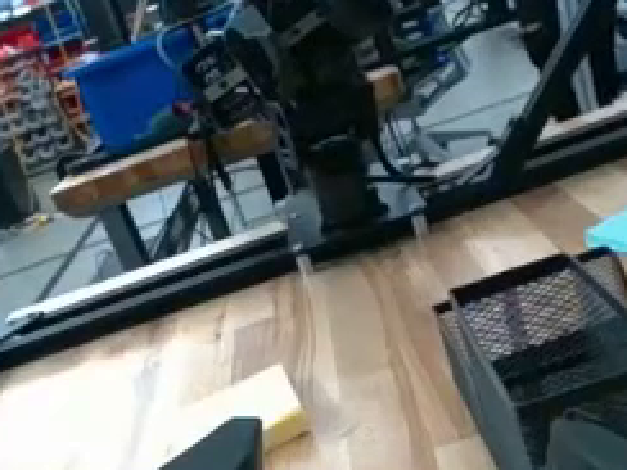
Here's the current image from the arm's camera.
Q1. Where along the depth axis is the surface at (600, 6), counting from the camera? Reply in plain English.
A1. The distance from the camera to the surface at (600, 6) is 0.71 m.

Q2. Which is further into the scene, the surface at (26, 70) or the surface at (150, 353)? Reply in plain English.
A2. Depth comparison of the surface at (26, 70) and the surface at (150, 353): the farther is the surface at (26, 70).

Q3. Give me the depth of the surface at (47, 145). Reply in plain English.
A3. Seen from the camera, the surface at (47, 145) lies at a depth of 5.37 m.

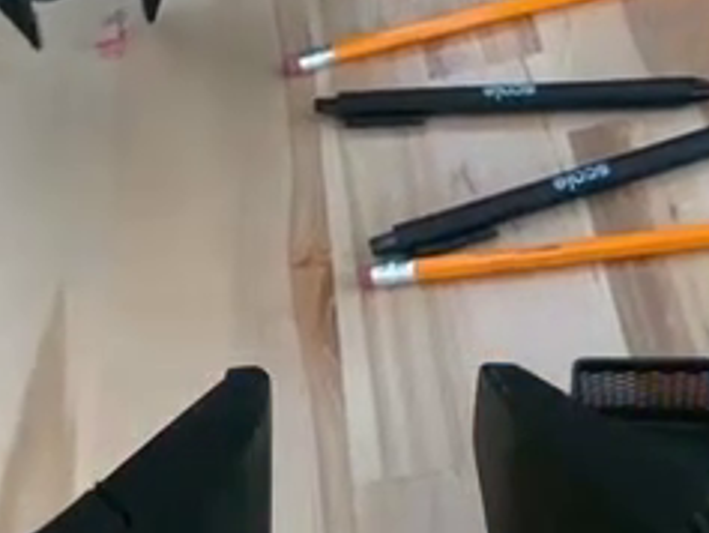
Q4. Where along the depth axis is the surface at (312, 85), counting from the camera? Reply in plain English.
A4. The distance from the camera to the surface at (312, 85) is 0.39 m.

Q5. Which is further into the scene, the surface at (504, 145) or the surface at (228, 522)? Reply in plain English.
A5. Depth comparison of the surface at (504, 145) and the surface at (228, 522): the farther is the surface at (504, 145).

Q6. Give me the depth of the surface at (28, 417). Reply in plain English.
A6. Seen from the camera, the surface at (28, 417) lies at a depth of 0.34 m.

